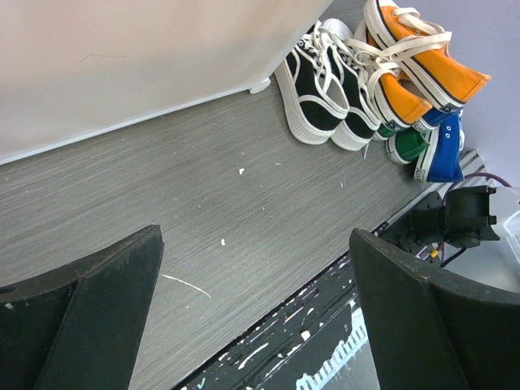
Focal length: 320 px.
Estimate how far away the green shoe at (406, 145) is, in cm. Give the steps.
Real size ≈ 6.9 cm
Endpoints: (390, 159), (421, 134)
Apparent size = √((421 - 390)² + (159 - 134)²) = 40 px
Distance = focal length · real size / apparent size = 320 · 6.9 / 40 = 55.2 cm
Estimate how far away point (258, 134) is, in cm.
48.9
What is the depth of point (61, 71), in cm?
23.6
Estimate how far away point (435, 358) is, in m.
0.080
